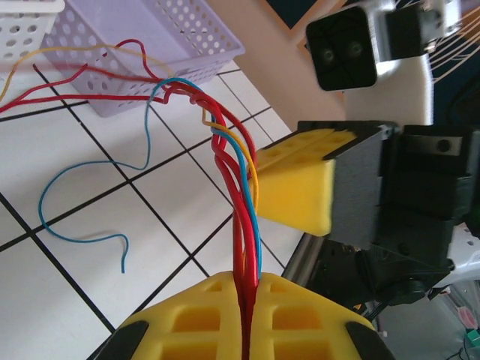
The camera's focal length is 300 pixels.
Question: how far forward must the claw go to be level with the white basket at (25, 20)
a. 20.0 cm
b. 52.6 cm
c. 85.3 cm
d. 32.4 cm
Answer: a

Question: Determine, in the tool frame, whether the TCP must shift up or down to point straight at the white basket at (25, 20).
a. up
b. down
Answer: a

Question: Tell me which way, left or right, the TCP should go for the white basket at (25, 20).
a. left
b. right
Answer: a

